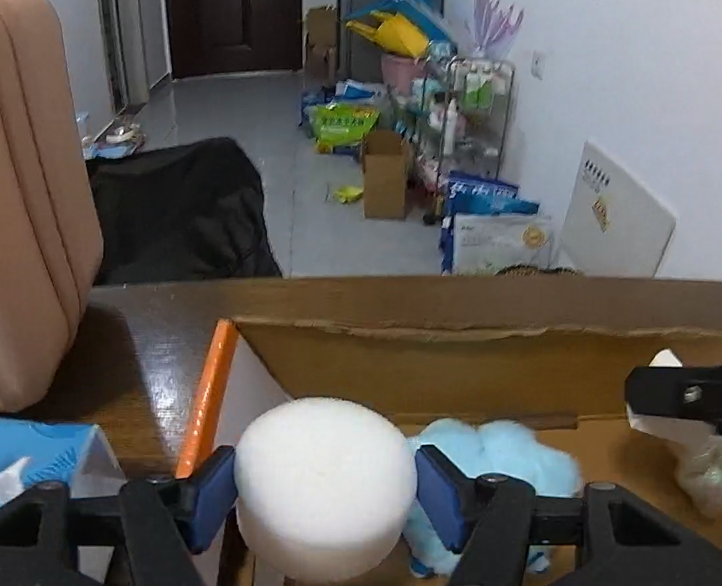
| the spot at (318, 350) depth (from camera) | 0.23m. |
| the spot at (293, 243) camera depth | 1.82m. |
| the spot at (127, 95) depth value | 3.15m. |
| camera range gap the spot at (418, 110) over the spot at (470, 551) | 1.95m. |
